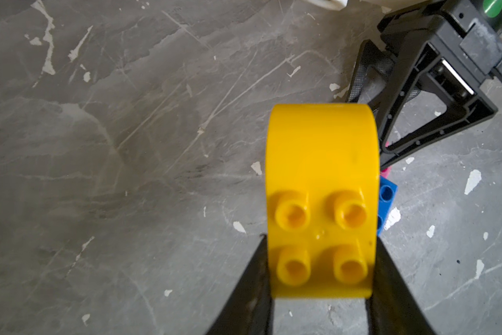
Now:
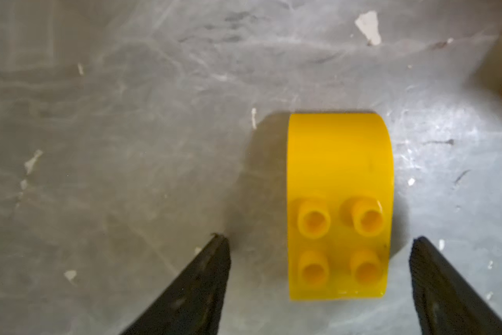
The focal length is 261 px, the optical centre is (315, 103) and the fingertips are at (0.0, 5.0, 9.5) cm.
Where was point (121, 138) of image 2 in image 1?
[137, 226]
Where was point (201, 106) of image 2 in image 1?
[179, 207]
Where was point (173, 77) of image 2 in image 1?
[169, 194]
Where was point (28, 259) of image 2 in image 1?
[63, 308]
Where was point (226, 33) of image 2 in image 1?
[195, 173]
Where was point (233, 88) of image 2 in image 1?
[196, 197]
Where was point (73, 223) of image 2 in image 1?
[98, 280]
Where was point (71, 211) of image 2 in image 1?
[99, 272]
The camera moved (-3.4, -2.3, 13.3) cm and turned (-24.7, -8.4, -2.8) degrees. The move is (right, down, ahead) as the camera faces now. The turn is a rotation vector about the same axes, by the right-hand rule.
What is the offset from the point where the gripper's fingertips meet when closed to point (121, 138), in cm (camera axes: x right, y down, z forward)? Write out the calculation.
Same point in image 1: (137, 226)
Lens distortion: small
Corrected for the turn = (137, 226) rotated by (24.7, 8.4, 2.8) degrees = (198, 95)
Shift in x = 198 - 121 = 77 px
Pixels from centre = 198 - 315 = -117 px
Depth = (focal length × move right - pixels from centre × move ahead) / shift = (261 × (-3.4) - (-117) × 13.3) / 77 = (-887.4 - (-1556.1)) / 77 = 668.7 / 77 = 8.7 cm
Right of the camera = (x - centre x) × depth / focal length = (121 - 315) × 8.7 / 261 = -6.5 cm
Down from the camera = (y - centre y) × depth / focal length = (138 - 103) × 8.7 / 261 = 1.2 cm
From the fingertips = (right, down, depth) - fingertips = (-6.5, 1.2, 8.7) - (0.0, 5.0, 9.5) = (-6.5, -3.8, -0.8) cm
If I closed now, would that point be between the fingertips? no
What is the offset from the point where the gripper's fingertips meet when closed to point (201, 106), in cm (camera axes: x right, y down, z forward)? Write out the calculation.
Same point in image 1: (179, 207)
Lens distortion: small, but non-square pixels can throw off triangulation
Depth by eye ≈ 8.9 cm
Right of the camera = (x - centre x) × depth / focal length = (201 - 315) × 8.9 / 261 = -3.9 cm
Down from the camera = (y - centre y) × depth / focal length = (106 - 103) × 8.9 / 261 = 0.1 cm
From the fingertips = (right, down, depth) - fingertips = (-3.9, 0.1, 8.9) - (0.0, 5.0, 9.5) = (-3.9, -4.9, -0.6) cm
If I closed now, would that point be between the fingertips? no
